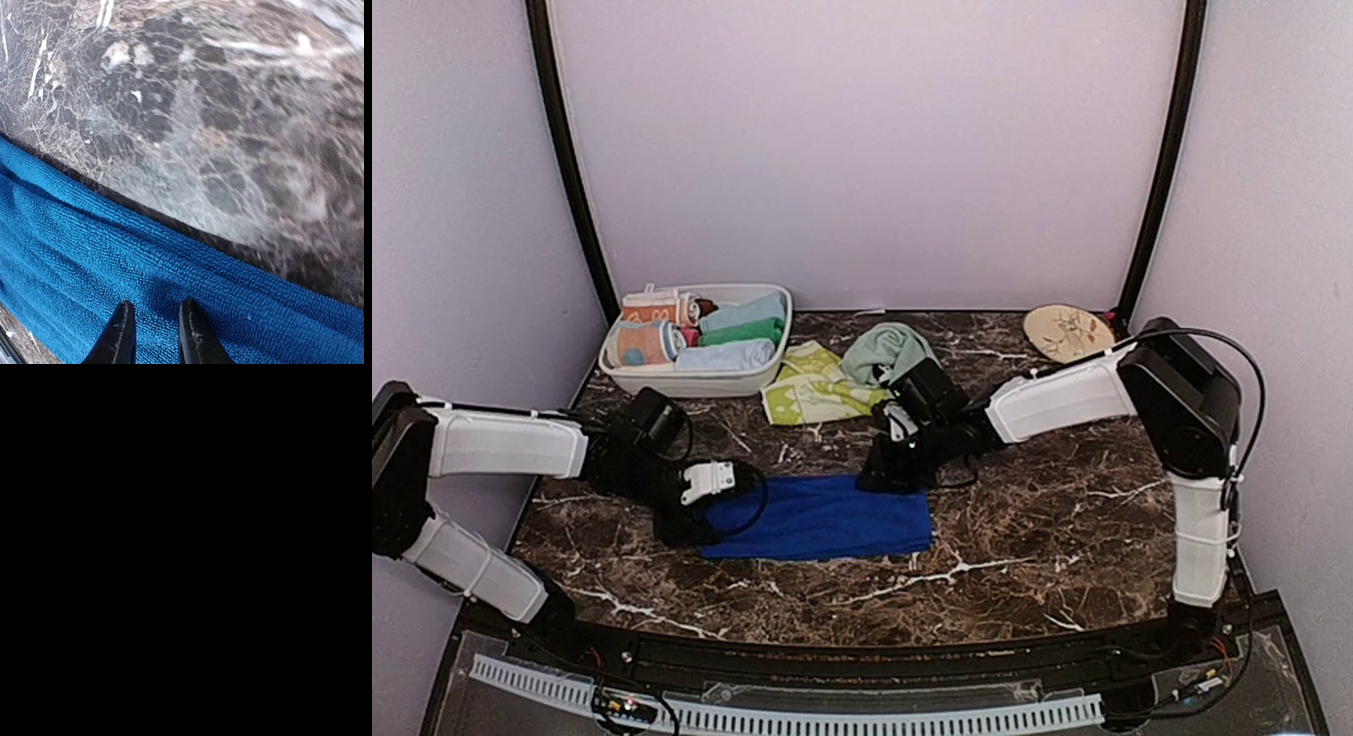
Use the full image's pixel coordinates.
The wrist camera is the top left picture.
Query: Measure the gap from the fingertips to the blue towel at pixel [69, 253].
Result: Close to 5.9 cm.
